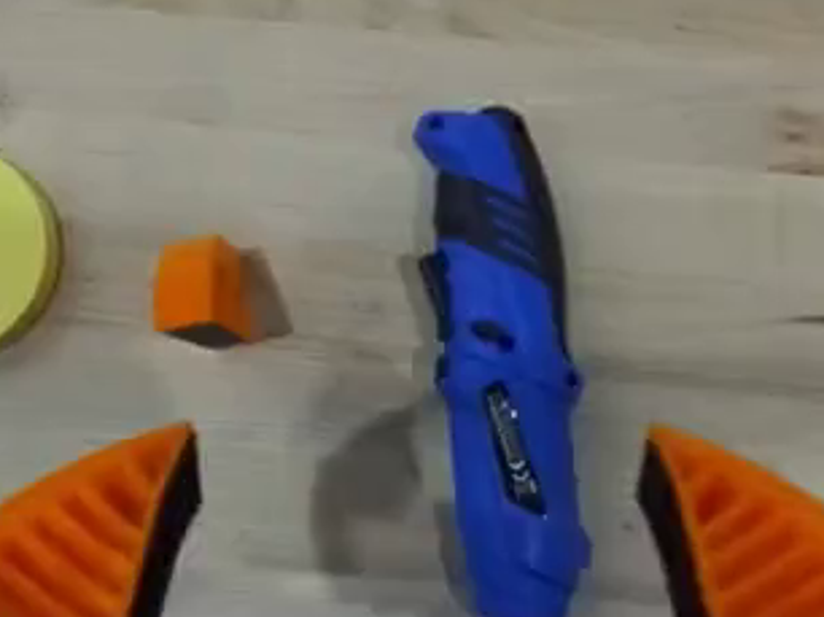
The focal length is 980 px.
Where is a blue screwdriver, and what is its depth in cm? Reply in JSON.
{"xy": [507, 381], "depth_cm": 37.0}
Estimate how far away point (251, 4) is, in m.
0.418
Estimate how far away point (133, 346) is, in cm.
41.6
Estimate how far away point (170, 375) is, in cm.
41.5
